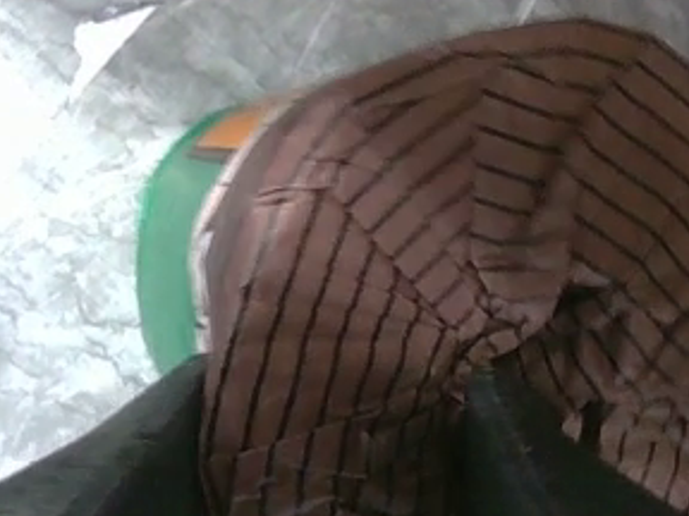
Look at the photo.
1. Tell me the distance between the camera and the spot at pixel (163,409).
A. 192 mm
B. 119 mm
C. 74 mm
D. 46 mm
B.
2. Q: distance between the spot at pixel (163,409) and the spot at pixel (197,58)?
A. 330 mm
B. 129 mm
C. 527 mm
D. 206 mm
B.
3. What is the Euclidean distance between the spot at pixel (513,486) and the spot at pixel (515,254)?
A. 40 mm
B. 57 mm
C. 82 mm
D. 28 mm
A.
4. I need to know: is the spot at pixel (515,254) over 200 mm from the camera?
A. No
B. Yes
A.
5. what's the gap in depth from the spot at pixel (513,486) to the spot at pixel (197,58)
A. 132 mm
B. 37 mm
C. 69 mm
D. 250 mm
A.
6. I'd like the distance from the camera to the spot at pixel (352,10).
A. 239 mm
B. 125 mm
A.
7. How much distance separates the camera from the spot at pixel (357,292)?
A. 342 mm
B. 172 mm
C. 243 mm
D. 123 mm
D.
8. Find the depth of the spot at pixel (312,342).
A. 64 mm
B. 438 mm
C. 231 mm
D. 122 mm
D.
